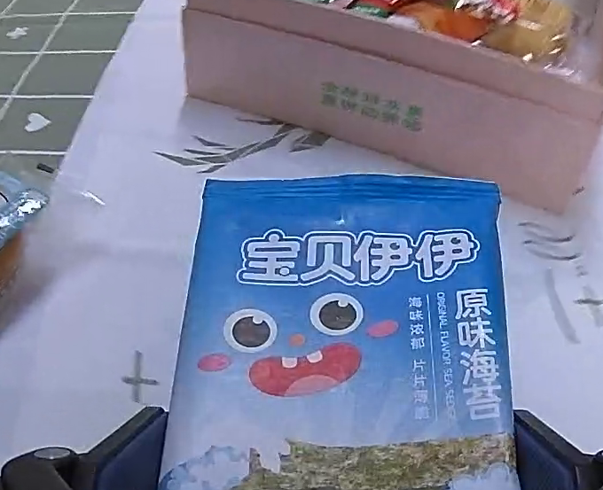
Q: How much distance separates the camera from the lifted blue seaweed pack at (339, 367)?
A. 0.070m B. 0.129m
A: B. 0.129m
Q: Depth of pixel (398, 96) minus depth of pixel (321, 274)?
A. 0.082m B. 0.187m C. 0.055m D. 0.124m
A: D. 0.124m
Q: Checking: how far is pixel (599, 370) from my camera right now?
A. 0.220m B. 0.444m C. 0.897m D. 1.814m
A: A. 0.220m
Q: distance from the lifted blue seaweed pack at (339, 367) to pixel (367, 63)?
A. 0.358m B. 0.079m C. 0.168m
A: C. 0.168m
